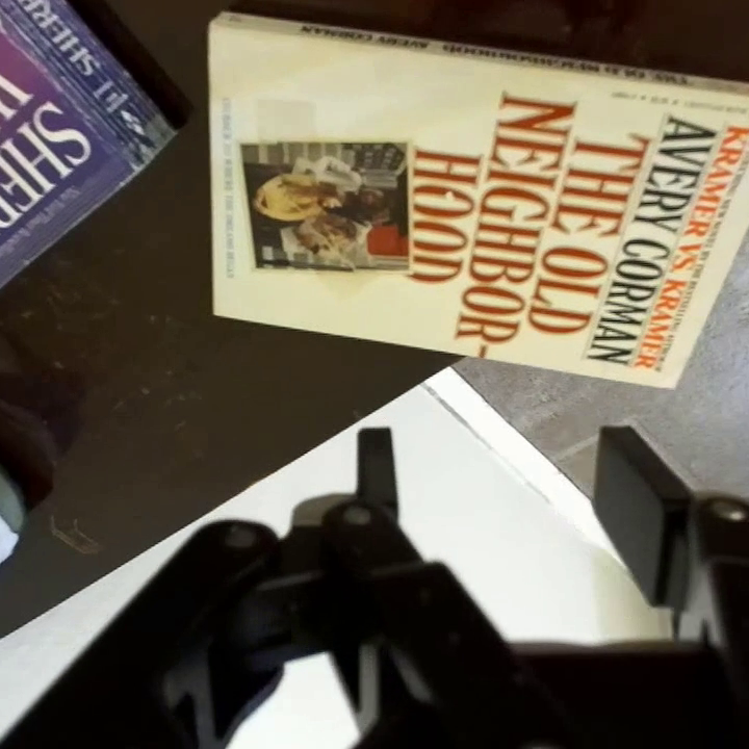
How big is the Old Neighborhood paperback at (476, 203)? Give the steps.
Actual span: about 17.6 cm
Endpoints: (210, 165), (742, 241)
Span in the image = sqrt((742 - 210)^2 + (241 - 165)^2) = 537 px
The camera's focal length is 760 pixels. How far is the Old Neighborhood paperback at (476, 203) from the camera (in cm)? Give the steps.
Depth = focal length * actual span / span in the image = 760 * 17.6 / 537 = 24.9 cm
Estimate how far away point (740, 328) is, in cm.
119.3
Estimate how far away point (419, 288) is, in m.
0.275
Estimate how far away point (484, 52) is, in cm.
22.6
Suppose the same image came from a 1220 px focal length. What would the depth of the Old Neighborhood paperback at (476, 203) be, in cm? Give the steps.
Depth = focal length * actual span / span in the image = 1220 * 17.6 / 537 = 40.0 cm
